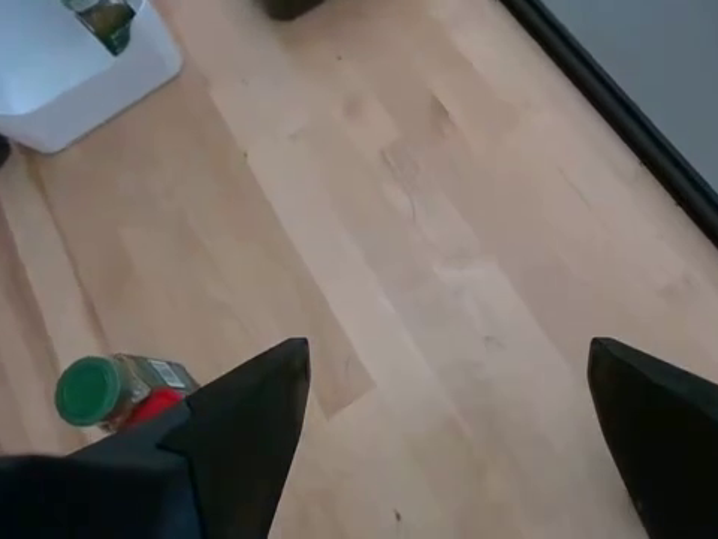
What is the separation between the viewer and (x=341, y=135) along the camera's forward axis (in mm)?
466

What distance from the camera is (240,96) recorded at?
50.1cm

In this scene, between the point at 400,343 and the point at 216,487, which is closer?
the point at 216,487

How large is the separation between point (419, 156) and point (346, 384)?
21.3 cm

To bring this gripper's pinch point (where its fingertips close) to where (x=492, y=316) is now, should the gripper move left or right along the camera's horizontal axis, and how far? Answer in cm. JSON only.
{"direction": "right", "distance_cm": 9.0}

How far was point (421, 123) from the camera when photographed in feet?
1.49

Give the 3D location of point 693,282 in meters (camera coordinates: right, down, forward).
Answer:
(0.270, 0.010, 0.367)

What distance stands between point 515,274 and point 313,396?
0.20 metres

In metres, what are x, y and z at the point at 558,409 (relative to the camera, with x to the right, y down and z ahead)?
(0.155, 0.109, 0.362)

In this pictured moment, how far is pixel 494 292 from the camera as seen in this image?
39.7 centimetres

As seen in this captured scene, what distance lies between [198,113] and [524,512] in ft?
1.54

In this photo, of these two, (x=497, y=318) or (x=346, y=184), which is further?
(x=346, y=184)

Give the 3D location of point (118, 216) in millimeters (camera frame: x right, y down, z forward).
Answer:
(-230, -51, 488)

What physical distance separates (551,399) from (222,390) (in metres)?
0.34

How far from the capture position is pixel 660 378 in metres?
0.08

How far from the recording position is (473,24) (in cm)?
47.4

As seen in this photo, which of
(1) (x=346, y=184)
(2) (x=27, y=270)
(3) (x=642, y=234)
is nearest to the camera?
(3) (x=642, y=234)

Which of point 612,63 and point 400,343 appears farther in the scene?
point 612,63

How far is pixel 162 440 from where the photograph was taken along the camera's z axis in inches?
2.49

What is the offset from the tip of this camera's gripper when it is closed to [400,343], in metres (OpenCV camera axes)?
(0.014, 0.042, 0.294)

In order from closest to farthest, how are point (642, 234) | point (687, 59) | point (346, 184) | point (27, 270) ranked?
point (642, 234) → point (346, 184) → point (27, 270) → point (687, 59)

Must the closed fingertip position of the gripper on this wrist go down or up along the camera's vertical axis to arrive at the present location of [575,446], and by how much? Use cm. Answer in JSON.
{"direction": "down", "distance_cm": 11.5}

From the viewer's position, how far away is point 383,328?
407 mm

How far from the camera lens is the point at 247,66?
51.0 cm

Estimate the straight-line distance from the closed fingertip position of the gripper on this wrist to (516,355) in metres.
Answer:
0.30

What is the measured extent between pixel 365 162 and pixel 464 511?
306mm

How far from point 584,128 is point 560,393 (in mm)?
236
